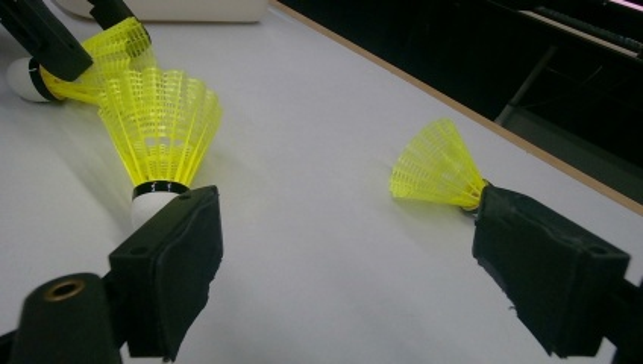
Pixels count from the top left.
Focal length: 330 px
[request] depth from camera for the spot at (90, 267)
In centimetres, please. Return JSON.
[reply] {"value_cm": 14.2}
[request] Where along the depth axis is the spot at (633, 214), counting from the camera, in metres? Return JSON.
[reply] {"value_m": 0.335}
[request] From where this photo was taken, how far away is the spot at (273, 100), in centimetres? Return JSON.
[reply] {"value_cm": 30.4}
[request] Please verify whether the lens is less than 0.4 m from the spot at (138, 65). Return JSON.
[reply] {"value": true}
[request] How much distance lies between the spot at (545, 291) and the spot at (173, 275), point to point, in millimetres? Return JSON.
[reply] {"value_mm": 80}
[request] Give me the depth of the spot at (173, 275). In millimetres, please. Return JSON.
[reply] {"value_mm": 67}
